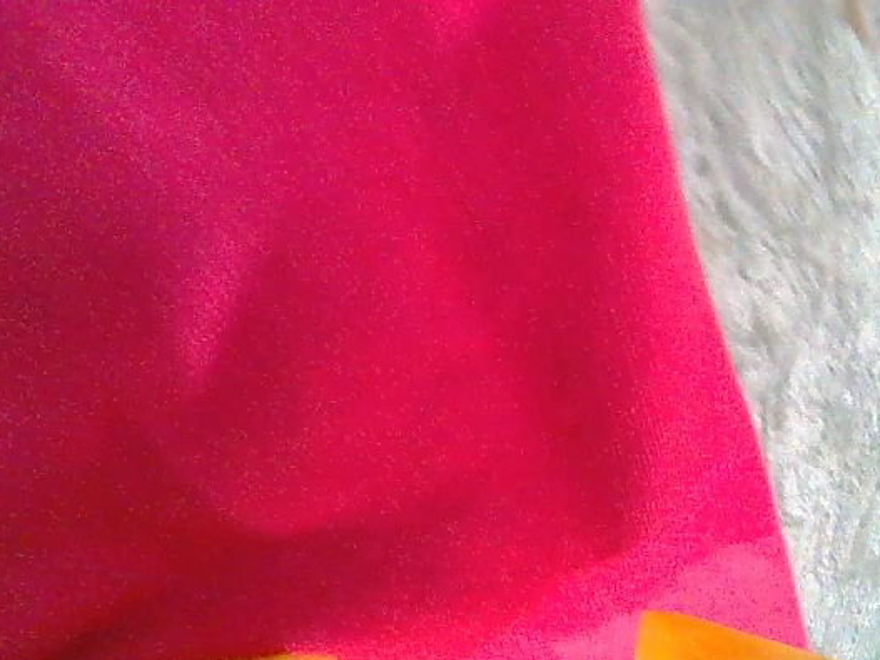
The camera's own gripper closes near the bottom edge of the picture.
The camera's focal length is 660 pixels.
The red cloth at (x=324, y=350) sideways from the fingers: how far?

0.7 inches left

